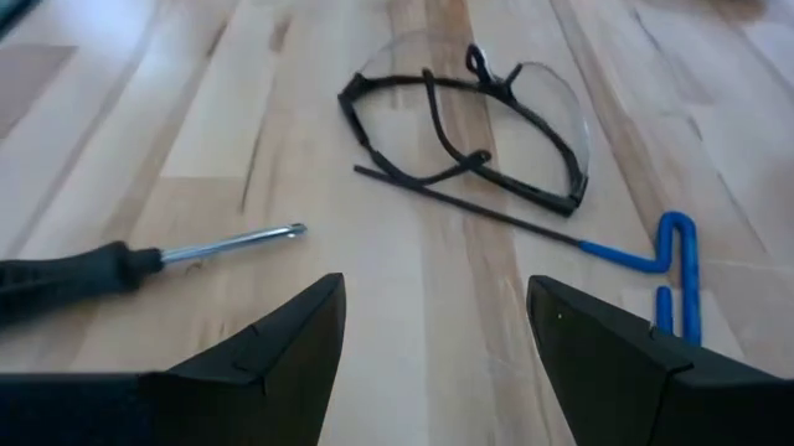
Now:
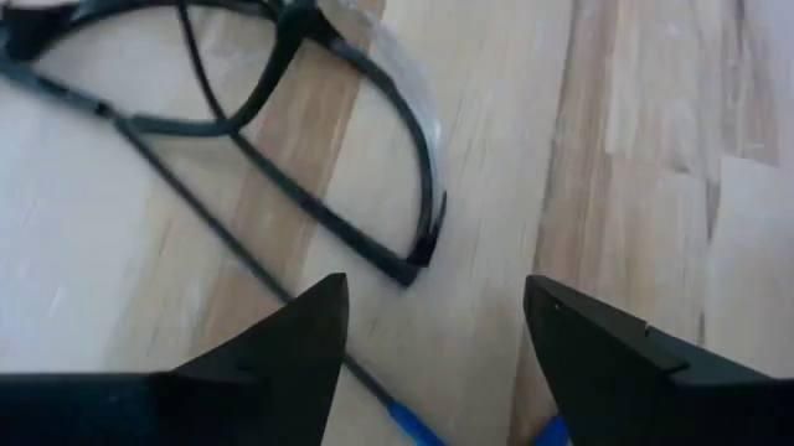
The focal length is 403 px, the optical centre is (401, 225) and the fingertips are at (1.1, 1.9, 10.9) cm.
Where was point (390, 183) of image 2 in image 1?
[545, 171]
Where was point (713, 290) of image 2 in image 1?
[717, 161]
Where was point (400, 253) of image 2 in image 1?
[562, 195]
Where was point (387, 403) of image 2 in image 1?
[578, 244]
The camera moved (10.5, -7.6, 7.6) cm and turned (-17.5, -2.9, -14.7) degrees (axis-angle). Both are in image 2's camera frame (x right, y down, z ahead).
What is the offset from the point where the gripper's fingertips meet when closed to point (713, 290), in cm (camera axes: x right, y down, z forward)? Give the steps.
In image 1: (717, 161)
Lens distortion: small
With the camera's turn undone = (717, 161) rotated by (17.5, 2.9, 14.7) degrees = (799, 119)
Disparity in y = 119 − 290 = -171 px
Pixels from centre = 119 − 225 = -106 px
Depth = (focal length × move down − pixels from centre × move ahead) ÷ disparity = (403 × (-7.6) − (-106) × 7.6) ÷ (-171) = (-3062.8 − (-805.6)) ÷ (-171) = -2257.2 ÷ (-171) = 13.2 cm
Right of the camera ≈ 10.4 cm
Down from the camera ≈ 2.2 cm
From the fingertips = (right, down, depth) − fingertips = (10.4, 2.2, 13.2) − (1.1, 1.9, 10.9) = (9.3, 0.3, 2.3) cm
Between the fingers? no
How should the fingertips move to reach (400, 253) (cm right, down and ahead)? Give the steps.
In image 1: (562, 195)
Lens distortion: small
With the camera's turn undone = (562, 195) rotated by (17.5, 2.9, 14.7) degrees = (615, 113)
Disparity in x = 615 − 400 = 215 px
Pixels from centre = 615 − 401 = 214 px
Depth = (focal length × move right − pixels from centre × move ahead) ÷ disparity = (403 × 10.5 − 214 × 7.6) ÷ 215 = (4231.5 − 1626.4) ÷ 215 = 2605.1 ÷ 215 = 12.1 cm
Right of the camera = (x − centre x) × depth ÷ focal length = (400 − 401) × 12.1 ÷ 403 = 0.0 cm
Down from the camera = (y − centre y) × depth ÷ focal length = (253 − 225) × 12.1 ÷ 403 = 0.8 cm
From the fingertips = (right, down, depth) − fingertips = (0.0, 0.8, 12.1) − (1.1, 1.9, 10.9) = (-1.1, -1.1, 1.2) cm
Between the fingers? maybe
